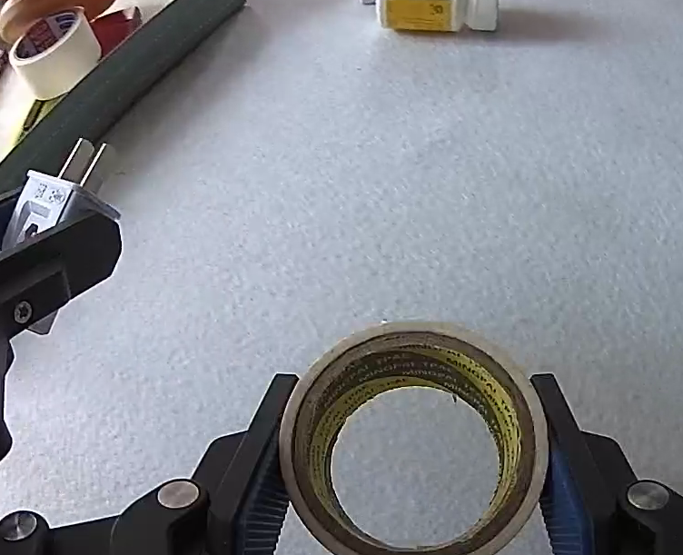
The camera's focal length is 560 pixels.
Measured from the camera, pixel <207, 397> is 20.0 centimetres away.
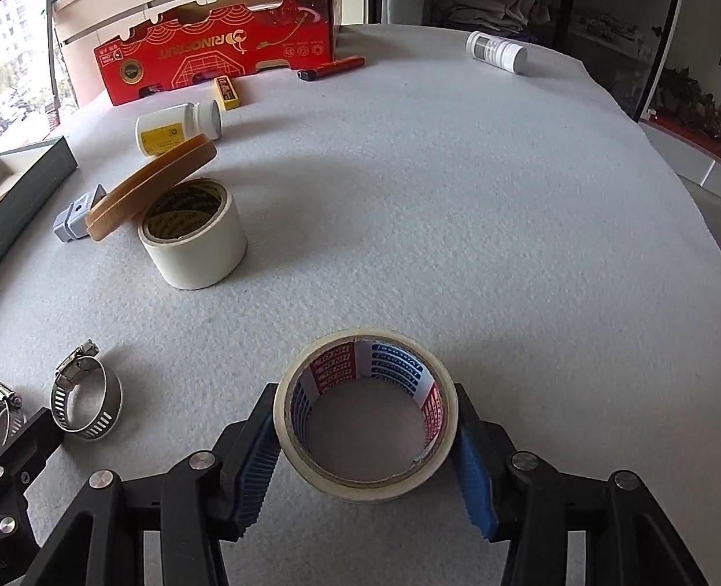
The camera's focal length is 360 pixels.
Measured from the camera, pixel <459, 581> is 8.6 centimetres away.
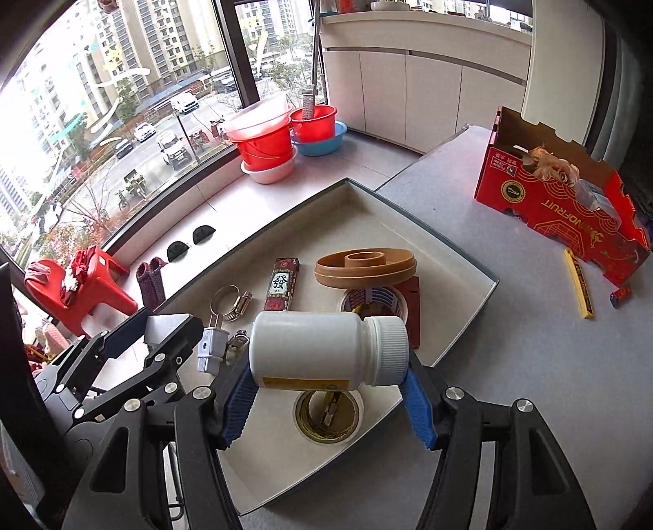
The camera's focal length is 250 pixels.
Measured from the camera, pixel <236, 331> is 22.6 centimetres away.
